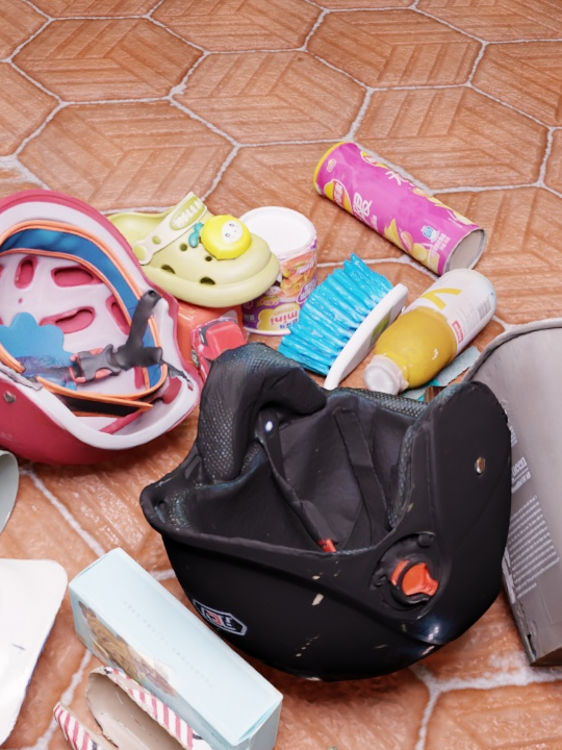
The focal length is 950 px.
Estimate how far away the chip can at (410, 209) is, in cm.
109.3
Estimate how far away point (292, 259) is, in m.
0.940
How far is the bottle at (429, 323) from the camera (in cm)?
94.1
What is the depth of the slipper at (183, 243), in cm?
89.7
